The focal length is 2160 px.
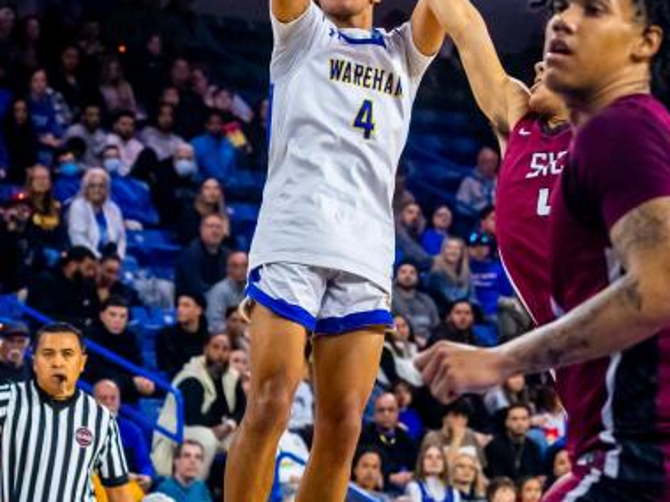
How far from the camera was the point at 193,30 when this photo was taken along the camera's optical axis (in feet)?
76.5

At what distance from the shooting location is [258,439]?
705cm

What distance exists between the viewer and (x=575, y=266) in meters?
4.76

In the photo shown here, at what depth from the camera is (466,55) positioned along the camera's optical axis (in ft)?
22.2

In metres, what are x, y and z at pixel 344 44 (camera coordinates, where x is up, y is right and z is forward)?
(0.69, 0.03, 7.24)

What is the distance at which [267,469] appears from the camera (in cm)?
713

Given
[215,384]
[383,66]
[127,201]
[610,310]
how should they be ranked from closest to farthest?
[610,310], [383,66], [215,384], [127,201]

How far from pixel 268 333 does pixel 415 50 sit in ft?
3.75

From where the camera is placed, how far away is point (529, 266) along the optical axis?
6328mm

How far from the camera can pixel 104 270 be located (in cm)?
1626

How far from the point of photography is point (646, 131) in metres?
4.50

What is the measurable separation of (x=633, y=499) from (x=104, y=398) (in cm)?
976

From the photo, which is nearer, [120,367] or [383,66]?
[383,66]

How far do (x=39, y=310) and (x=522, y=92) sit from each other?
9.52 m

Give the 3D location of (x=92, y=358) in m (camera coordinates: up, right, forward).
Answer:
(-0.79, -1.78, 15.87)

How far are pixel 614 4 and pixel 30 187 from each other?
1214cm

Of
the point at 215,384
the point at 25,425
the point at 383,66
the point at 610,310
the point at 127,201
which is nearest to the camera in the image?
the point at 610,310

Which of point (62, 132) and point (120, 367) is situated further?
point (62, 132)

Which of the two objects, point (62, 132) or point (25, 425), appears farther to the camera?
point (62, 132)

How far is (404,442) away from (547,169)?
9624mm

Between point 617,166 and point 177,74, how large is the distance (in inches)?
647

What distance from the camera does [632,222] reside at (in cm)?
439

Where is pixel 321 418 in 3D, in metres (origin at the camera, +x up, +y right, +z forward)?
(-0.56, -0.04, 7.17)
